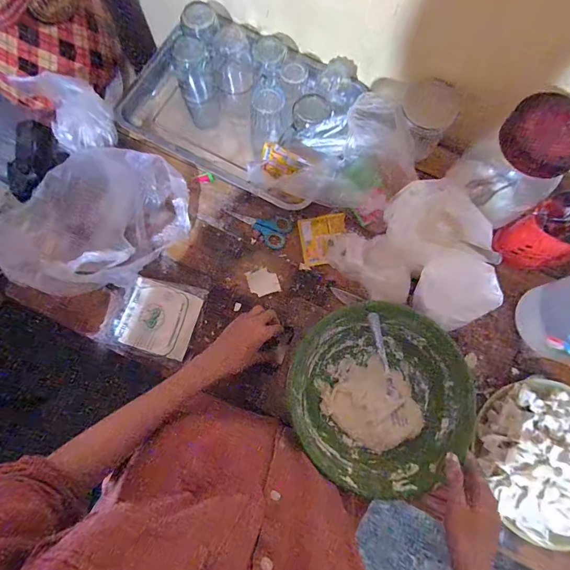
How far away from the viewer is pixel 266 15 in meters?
0.634

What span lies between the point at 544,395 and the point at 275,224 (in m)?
0.488

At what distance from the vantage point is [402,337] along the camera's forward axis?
543mm

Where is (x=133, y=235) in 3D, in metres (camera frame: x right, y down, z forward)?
(-0.255, -0.084, 0.597)

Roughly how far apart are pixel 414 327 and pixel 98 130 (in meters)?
0.609

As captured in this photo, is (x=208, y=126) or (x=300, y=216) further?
(x=208, y=126)

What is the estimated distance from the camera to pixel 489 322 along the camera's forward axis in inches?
23.21

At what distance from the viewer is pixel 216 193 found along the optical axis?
2.082ft

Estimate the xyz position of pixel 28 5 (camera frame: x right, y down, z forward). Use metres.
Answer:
(-0.390, -0.425, 0.541)

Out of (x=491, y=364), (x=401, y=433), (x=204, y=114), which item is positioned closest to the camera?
(x=401, y=433)

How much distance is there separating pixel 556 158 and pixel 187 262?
1.767 ft

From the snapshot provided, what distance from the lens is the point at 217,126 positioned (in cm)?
73.7

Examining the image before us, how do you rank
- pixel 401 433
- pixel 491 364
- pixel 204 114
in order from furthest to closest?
pixel 204 114 → pixel 491 364 → pixel 401 433

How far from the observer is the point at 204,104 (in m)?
0.694

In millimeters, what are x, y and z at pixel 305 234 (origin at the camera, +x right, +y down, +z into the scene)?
(36, -87, 617)

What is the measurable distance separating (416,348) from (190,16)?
0.682 metres

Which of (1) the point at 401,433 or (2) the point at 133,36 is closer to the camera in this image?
(1) the point at 401,433

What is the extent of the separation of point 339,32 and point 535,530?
0.817m

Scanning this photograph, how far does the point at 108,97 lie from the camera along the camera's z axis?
29.01 inches

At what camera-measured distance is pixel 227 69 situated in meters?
0.667

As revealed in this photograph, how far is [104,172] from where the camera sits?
0.619 meters

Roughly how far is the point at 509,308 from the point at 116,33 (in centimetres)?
89.8
